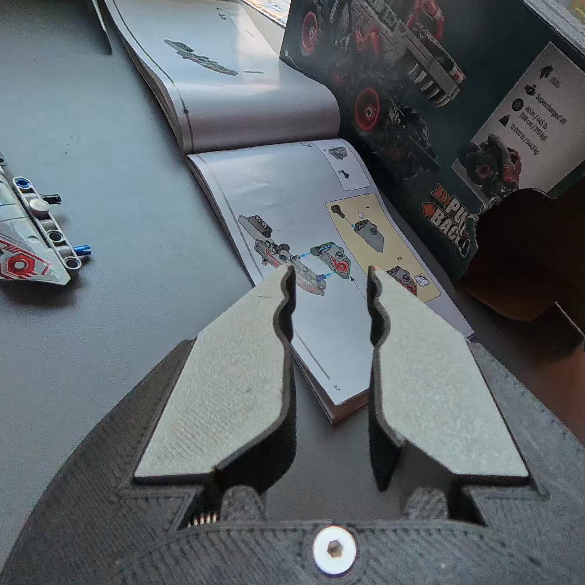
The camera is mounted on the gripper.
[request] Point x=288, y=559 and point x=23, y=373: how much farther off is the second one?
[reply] approx. 11.9 centimetres
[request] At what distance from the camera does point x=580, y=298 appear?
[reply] approx. 25.8 centimetres
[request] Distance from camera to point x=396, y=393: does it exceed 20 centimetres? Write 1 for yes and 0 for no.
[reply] 0
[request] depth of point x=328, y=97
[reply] approx. 28.7 centimetres
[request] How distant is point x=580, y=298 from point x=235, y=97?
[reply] approx. 29.9 centimetres
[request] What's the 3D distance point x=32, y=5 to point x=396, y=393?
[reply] approx. 37.5 centimetres
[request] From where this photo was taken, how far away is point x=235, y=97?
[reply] approx. 25.7 centimetres
